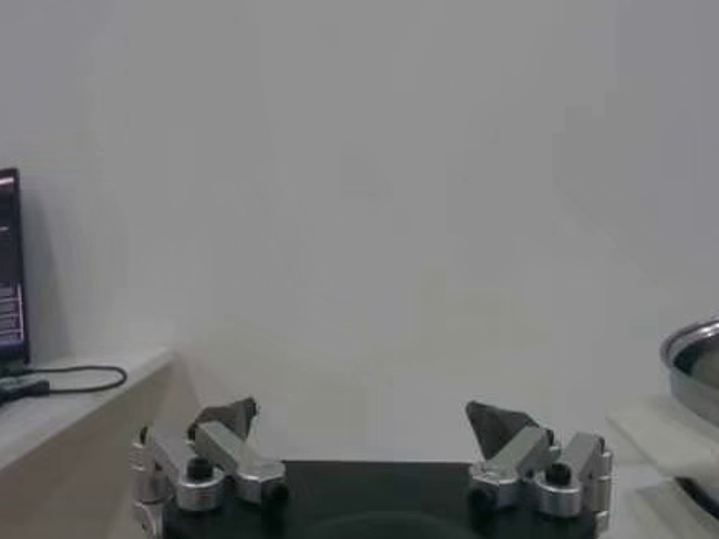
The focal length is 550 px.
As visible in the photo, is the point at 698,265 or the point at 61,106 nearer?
the point at 698,265

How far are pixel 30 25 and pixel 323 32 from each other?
1.224 feet

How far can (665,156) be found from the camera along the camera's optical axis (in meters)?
0.621

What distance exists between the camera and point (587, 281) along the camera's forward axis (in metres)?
0.635

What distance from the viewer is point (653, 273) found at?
2.059 ft

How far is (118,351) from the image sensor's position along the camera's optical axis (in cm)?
68.6

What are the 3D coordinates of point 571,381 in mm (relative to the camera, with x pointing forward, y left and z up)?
(643, -247, -131)

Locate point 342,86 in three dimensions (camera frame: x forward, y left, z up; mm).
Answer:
(648, 20, 215)

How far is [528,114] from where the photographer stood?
2.076 feet

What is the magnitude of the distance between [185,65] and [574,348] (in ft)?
1.881

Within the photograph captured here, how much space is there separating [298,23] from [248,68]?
7.8 centimetres

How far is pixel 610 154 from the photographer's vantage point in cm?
62.7

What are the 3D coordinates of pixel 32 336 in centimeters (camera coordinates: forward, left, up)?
(69.3, 42.8, -8.7)

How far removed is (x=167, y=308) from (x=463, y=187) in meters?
0.392

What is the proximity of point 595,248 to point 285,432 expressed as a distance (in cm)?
43.1

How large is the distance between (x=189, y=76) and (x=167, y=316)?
296mm

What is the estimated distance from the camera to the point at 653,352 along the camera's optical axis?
633 millimetres

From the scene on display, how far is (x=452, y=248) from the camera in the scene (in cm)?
64.6

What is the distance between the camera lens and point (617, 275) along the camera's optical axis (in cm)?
63.2
